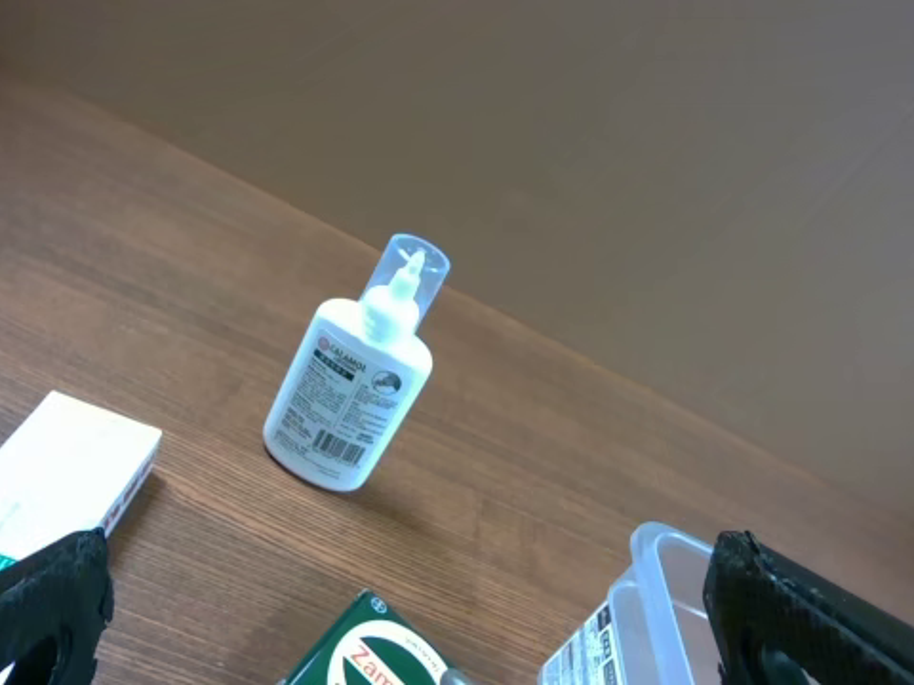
In the wrist camera view, aligning the jaws with the green packet located at (370, 653) takes a move of 1.6 cm to the left and 14.0 cm down.
Distance from the fingertips to the white box located at (54, 488): 19.5 cm.
Along where the gripper points, the separation between its tips and the green packet located at (370, 653) is 9.0 cm.
